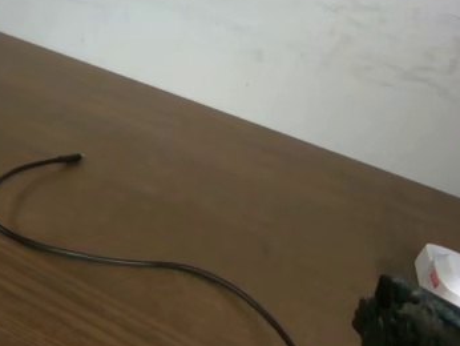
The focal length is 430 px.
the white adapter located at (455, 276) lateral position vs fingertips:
0.219m to the right
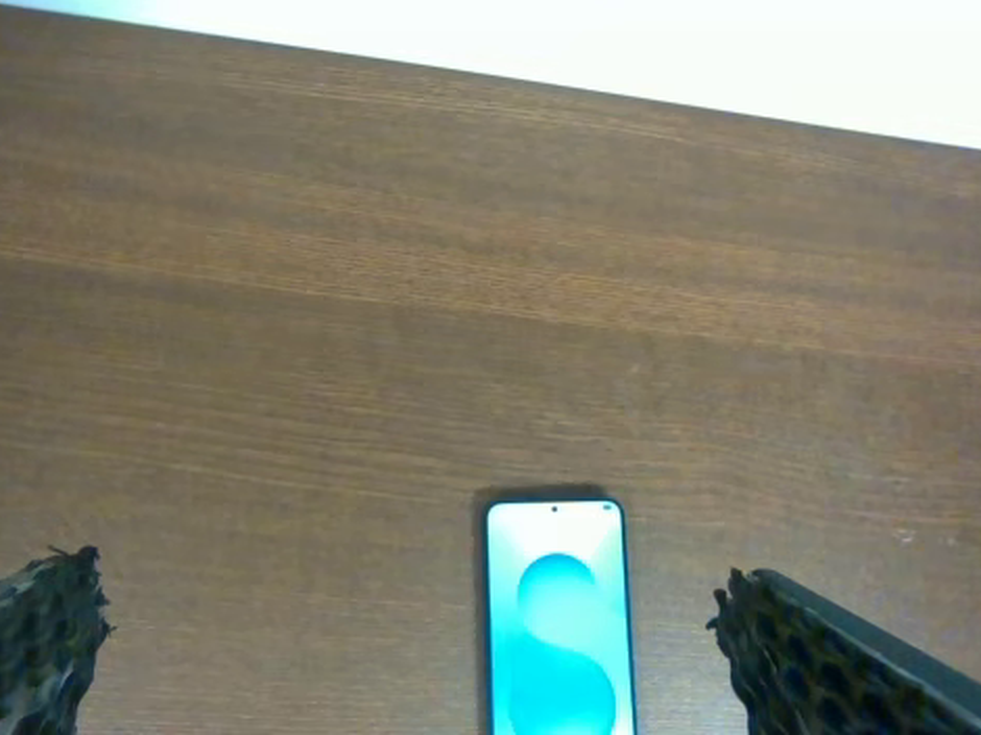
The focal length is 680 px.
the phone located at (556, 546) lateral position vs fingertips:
0.069m to the right
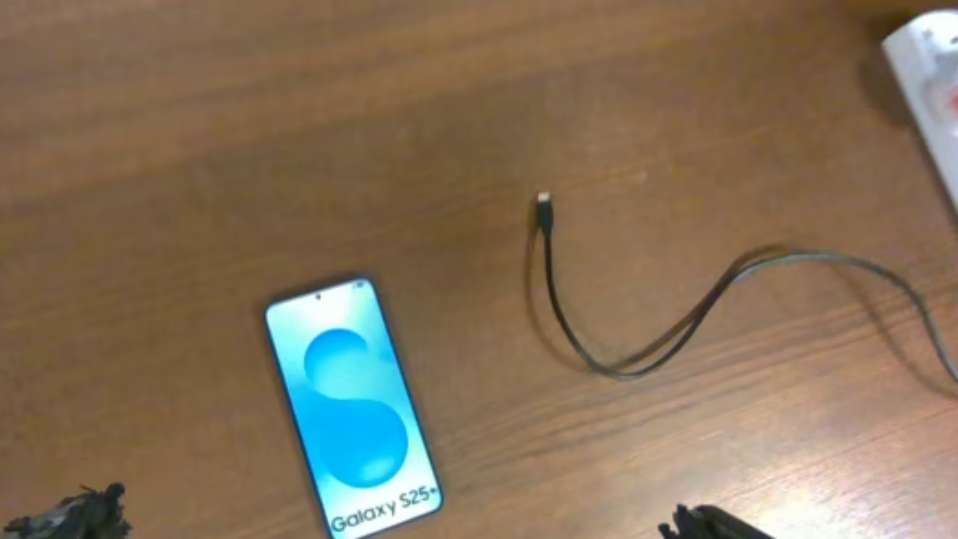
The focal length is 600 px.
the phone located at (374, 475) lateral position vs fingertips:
0.022m to the left
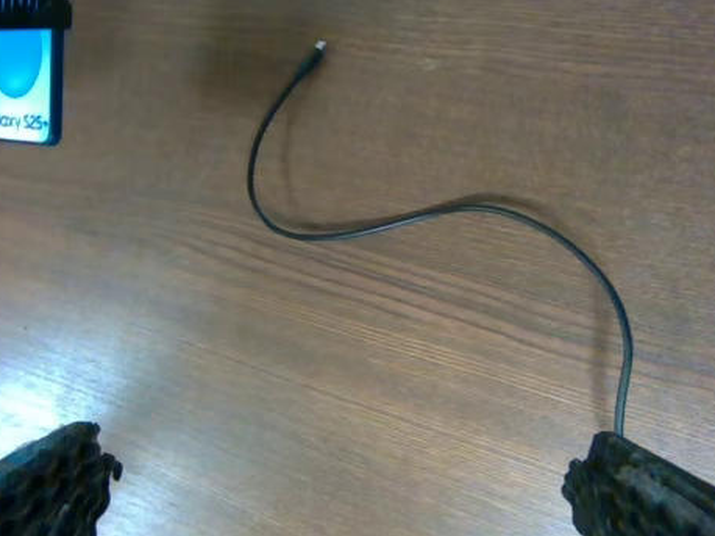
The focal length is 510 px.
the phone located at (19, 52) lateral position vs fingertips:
0.207m to the left
